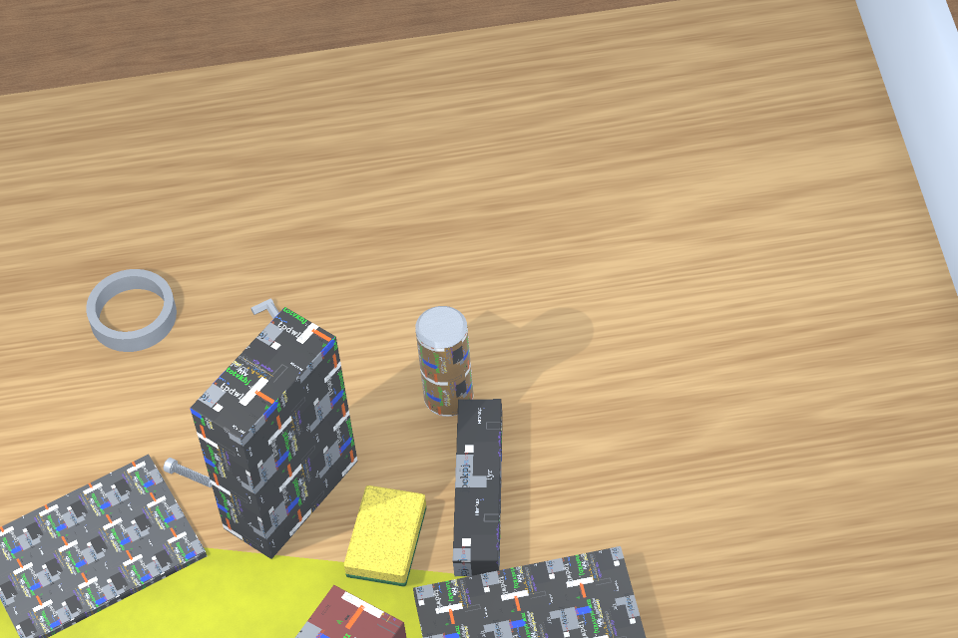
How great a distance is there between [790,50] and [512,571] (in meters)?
0.788

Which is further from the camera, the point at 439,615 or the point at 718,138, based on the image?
the point at 718,138

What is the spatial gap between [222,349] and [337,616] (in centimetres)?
49.9

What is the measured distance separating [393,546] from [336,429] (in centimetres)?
13.2

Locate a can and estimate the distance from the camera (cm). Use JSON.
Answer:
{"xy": [444, 359], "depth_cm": 222.7}

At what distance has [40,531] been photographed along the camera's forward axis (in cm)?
224.4

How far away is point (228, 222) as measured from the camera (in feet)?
8.160

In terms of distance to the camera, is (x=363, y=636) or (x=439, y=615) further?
(x=439, y=615)

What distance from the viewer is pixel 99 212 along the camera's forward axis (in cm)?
250.5

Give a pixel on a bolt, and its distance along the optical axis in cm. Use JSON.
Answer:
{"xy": [186, 472], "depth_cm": 227.8}

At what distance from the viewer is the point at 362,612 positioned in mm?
1972

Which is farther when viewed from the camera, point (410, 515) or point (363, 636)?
point (410, 515)

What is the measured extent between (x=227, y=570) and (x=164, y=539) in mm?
74

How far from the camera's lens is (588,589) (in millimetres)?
2163

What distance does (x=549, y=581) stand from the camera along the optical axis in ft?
7.120

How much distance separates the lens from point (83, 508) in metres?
2.258

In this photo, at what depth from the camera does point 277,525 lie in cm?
219.7

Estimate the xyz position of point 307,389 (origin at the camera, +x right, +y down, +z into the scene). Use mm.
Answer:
(-165, 68, 2107)

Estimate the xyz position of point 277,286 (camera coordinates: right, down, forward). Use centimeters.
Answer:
(-22.4, -3.6, 243.0)
